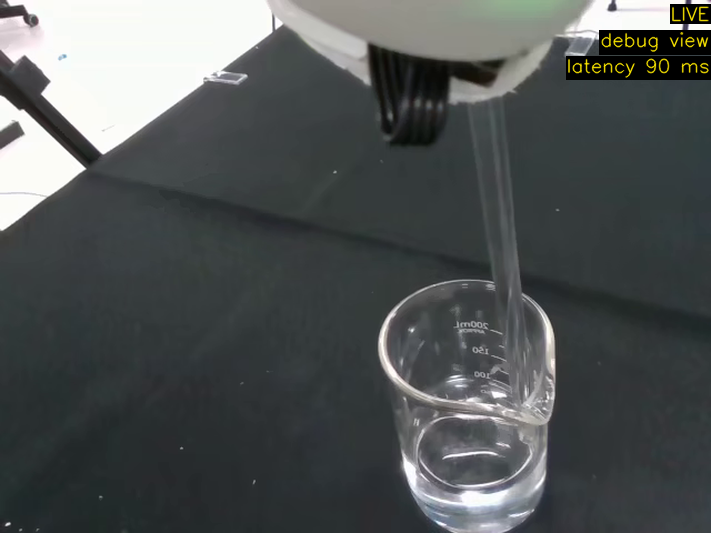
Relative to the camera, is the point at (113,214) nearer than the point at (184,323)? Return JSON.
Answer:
{"estimate": false}
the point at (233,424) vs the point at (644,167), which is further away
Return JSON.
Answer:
{"estimate": "point at (644,167)"}
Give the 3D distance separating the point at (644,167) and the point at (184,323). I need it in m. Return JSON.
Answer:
{"estimate_m": 0.342}
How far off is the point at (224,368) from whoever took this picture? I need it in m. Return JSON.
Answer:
{"estimate_m": 0.407}
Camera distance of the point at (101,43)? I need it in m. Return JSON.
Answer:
{"estimate_m": 3.025}
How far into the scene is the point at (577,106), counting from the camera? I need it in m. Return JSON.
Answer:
{"estimate_m": 0.572}
